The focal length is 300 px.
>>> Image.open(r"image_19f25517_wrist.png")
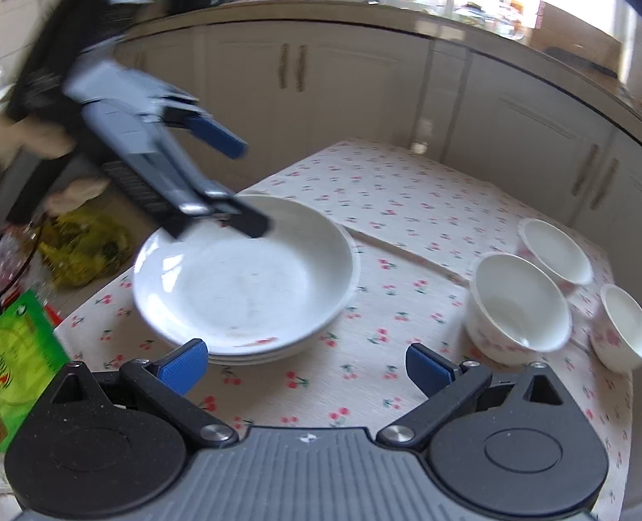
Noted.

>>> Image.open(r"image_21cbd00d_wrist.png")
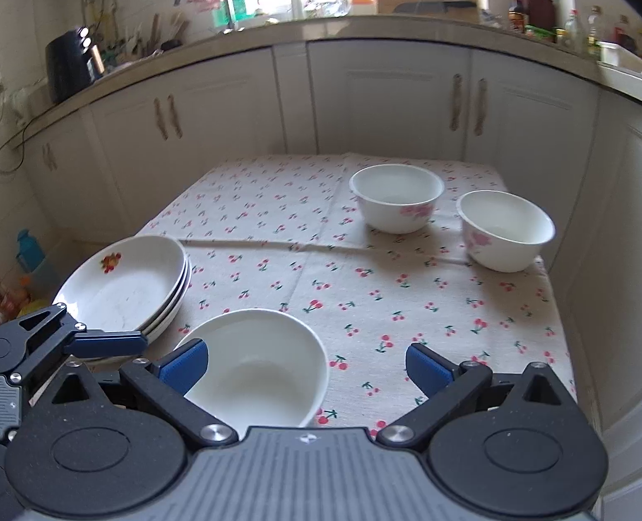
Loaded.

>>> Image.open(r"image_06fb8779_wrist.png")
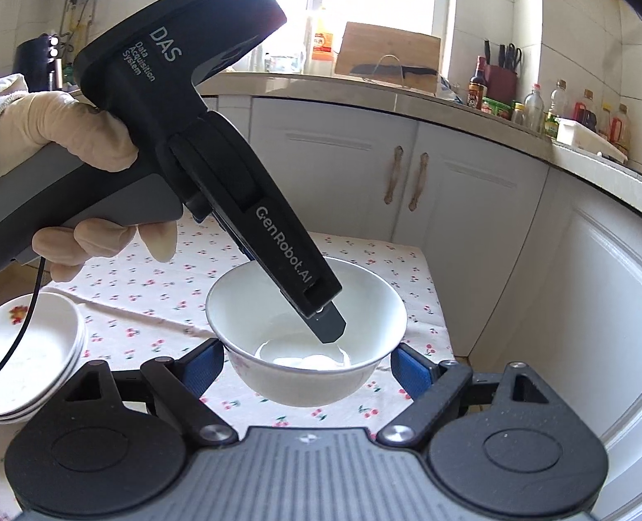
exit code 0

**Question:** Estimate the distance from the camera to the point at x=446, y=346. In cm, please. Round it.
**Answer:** The point at x=446, y=346 sits 34 centimetres from the camera.

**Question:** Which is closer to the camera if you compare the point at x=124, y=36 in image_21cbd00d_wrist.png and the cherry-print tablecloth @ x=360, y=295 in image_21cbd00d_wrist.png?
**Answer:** Comparing how far the point at x=124, y=36 in image_21cbd00d_wrist.png and the cherry-print tablecloth @ x=360, y=295 in image_21cbd00d_wrist.png are from the camera, the nearer is the cherry-print tablecloth @ x=360, y=295 in image_21cbd00d_wrist.png.

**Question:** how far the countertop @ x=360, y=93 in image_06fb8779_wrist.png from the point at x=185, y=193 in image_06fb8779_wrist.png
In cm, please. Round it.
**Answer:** Straight-line distance, the countertop @ x=360, y=93 in image_06fb8779_wrist.png to the point at x=185, y=193 in image_06fb8779_wrist.png: 58 centimetres.

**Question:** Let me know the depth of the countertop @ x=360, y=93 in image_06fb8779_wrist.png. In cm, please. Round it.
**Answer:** The distance from the camera to the countertop @ x=360, y=93 in image_06fb8779_wrist.png comes out to 58 centimetres.

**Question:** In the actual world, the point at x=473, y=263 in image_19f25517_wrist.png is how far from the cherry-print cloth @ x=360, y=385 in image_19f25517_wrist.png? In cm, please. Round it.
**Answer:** The Euclidean distance from the point at x=473, y=263 in image_19f25517_wrist.png to the cherry-print cloth @ x=360, y=385 in image_19f25517_wrist.png measures 21 centimetres.

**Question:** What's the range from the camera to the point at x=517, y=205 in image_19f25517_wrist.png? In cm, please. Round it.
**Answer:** Looking through the camera, the point at x=517, y=205 in image_19f25517_wrist.png is about 46 centimetres away.

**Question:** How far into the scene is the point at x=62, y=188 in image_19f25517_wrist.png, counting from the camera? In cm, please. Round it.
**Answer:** Along the camera's viewing axis, the point at x=62, y=188 in image_19f25517_wrist.png is 15 centimetres out.

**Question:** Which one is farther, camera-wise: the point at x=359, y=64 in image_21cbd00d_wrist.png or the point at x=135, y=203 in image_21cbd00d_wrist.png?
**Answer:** Between the point at x=359, y=64 in image_21cbd00d_wrist.png and the point at x=135, y=203 in image_21cbd00d_wrist.png, the greater distance from the camera belongs to the point at x=135, y=203 in image_21cbd00d_wrist.png.

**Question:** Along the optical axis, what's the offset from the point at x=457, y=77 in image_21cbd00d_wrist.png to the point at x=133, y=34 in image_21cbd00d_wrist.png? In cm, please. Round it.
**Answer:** The point at x=133, y=34 in image_21cbd00d_wrist.png is more remote from the camera than the point at x=457, y=77 in image_21cbd00d_wrist.png by 39 centimetres.

